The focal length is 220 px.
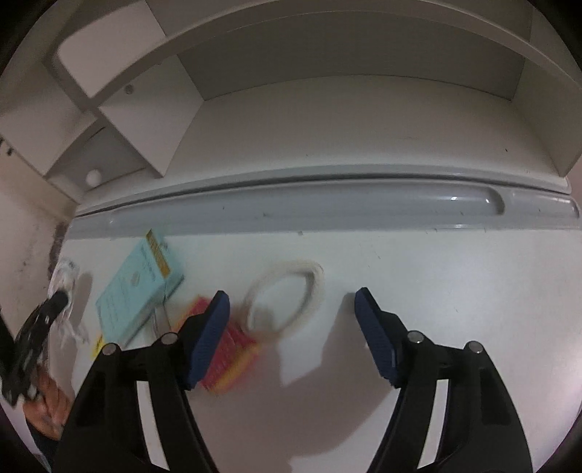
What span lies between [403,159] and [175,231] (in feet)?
0.634

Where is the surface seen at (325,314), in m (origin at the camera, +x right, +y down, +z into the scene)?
(0.019, 0.043, 0.123)

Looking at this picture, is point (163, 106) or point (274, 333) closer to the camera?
point (274, 333)

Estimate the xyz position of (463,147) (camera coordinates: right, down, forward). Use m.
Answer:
(0.155, -0.083, 0.144)

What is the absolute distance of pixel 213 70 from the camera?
0.220 metres

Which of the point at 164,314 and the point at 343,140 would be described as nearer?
the point at 164,314

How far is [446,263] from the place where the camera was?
0.383 feet

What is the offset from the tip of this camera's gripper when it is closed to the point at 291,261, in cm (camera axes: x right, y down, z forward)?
(-0.2, -2.3, 1.0)

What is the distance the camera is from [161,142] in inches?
7.56

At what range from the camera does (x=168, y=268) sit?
0.446 ft

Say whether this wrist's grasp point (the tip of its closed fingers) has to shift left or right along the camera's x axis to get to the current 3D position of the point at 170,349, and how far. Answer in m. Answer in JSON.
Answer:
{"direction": "left", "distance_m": 0.045}

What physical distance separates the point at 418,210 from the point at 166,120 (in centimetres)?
25.8

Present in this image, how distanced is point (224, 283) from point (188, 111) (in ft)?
0.735

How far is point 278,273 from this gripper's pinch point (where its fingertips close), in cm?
2.0

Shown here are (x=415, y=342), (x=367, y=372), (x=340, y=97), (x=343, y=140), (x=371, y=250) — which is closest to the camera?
(x=415, y=342)

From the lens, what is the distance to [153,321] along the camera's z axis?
0.454 feet

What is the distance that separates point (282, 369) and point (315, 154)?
15.5 cm

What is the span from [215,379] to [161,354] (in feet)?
0.187

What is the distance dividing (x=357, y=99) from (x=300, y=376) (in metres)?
0.245

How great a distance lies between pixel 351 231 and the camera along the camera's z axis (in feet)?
0.456

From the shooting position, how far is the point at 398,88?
18.9 centimetres

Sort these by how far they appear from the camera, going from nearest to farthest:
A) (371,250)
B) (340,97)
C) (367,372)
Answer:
1. (367,372)
2. (371,250)
3. (340,97)

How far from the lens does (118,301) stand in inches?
5.27

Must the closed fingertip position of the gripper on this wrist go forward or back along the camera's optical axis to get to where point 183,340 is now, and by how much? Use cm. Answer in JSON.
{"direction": "back", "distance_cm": 5.7}

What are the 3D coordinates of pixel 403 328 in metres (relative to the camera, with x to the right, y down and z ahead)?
(0.043, 0.034, 0.073)

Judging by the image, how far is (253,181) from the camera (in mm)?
173

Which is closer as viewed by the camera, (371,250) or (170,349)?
(170,349)
